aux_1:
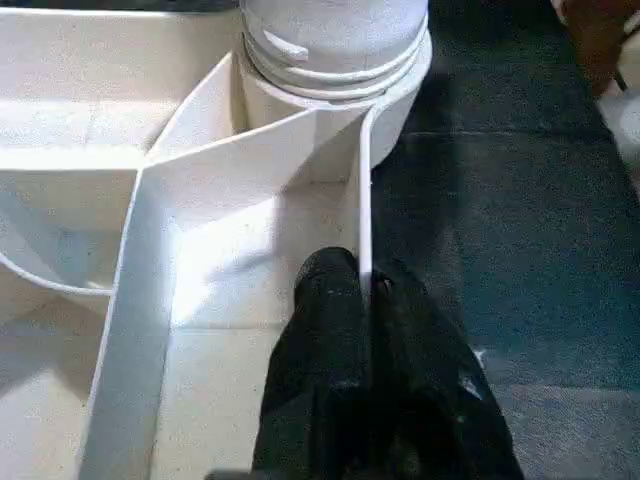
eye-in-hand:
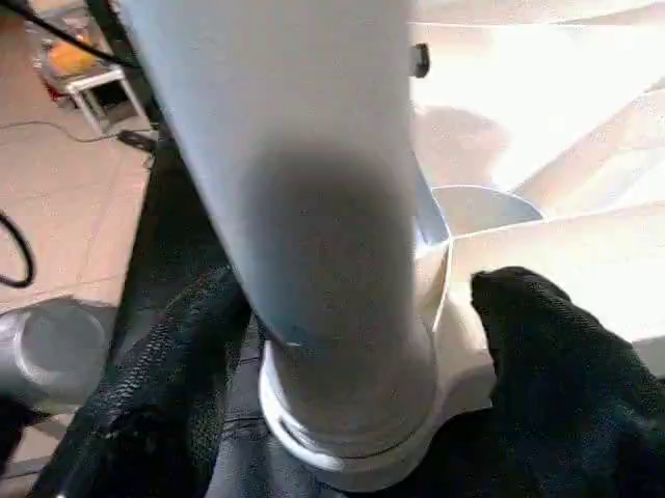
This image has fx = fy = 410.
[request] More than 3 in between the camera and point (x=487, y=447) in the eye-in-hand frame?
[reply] Yes.
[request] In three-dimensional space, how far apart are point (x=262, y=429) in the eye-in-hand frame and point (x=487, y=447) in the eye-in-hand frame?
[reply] 3.6 in.
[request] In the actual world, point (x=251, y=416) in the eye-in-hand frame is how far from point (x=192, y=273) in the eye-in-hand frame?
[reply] 3.9 in.
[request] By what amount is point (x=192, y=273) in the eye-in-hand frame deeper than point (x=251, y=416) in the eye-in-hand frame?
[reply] 2.5 in.
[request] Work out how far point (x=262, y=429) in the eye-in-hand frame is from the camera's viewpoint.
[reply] 6.8 in.
